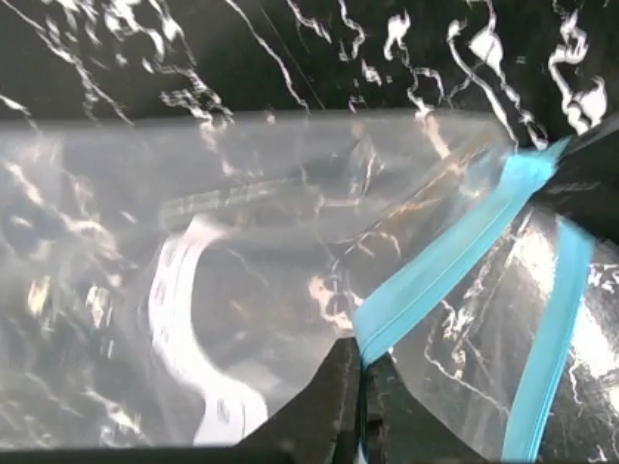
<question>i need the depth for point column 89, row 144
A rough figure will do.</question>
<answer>35 centimetres</answer>
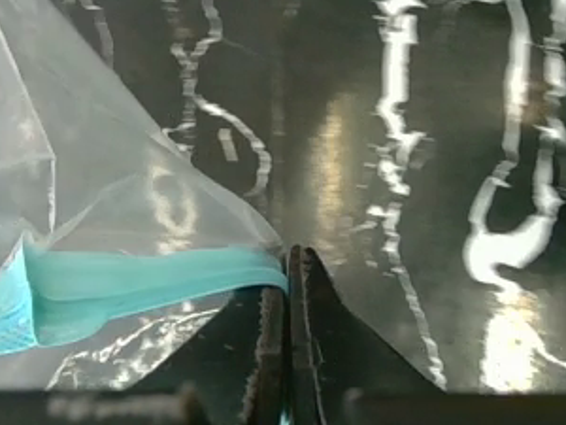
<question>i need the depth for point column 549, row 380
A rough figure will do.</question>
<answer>19 centimetres</answer>
